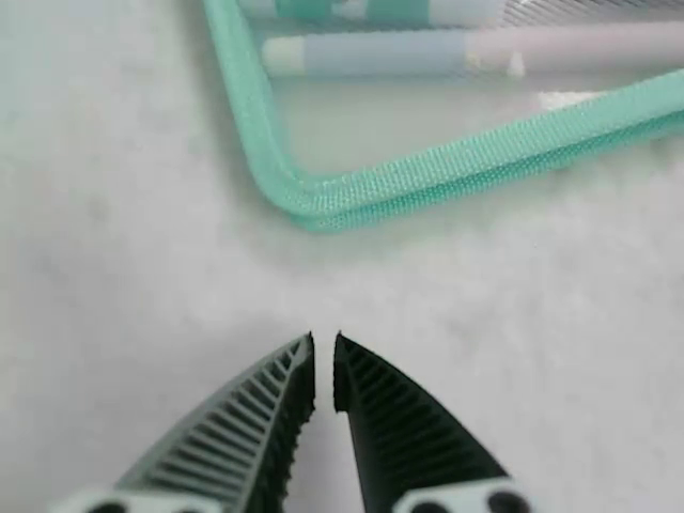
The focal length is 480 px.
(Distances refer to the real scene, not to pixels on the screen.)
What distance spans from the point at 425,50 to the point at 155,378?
0.16 metres

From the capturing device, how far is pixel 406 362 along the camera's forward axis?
0.580 feet

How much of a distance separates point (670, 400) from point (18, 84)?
0.28m

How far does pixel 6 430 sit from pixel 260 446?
0.465 feet

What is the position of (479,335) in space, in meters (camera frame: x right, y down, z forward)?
(0.051, 0.029, 0.178)

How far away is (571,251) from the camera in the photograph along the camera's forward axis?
0.18 m

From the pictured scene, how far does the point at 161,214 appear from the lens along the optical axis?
0.622 ft

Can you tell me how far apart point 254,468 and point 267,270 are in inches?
4.05

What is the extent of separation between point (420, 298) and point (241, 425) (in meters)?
0.10

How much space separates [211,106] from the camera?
0.646ft

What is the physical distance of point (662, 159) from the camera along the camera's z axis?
0.19 meters

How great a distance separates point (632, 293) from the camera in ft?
0.59

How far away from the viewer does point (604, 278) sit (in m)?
0.18

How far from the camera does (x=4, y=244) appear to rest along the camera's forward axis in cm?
19.3

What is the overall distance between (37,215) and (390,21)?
161 millimetres

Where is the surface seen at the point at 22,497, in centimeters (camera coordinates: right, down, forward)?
(-11.5, 8.7, 17.3)

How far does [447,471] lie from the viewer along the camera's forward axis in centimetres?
8.6

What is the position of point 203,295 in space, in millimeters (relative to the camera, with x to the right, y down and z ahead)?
(-52, 15, 182)
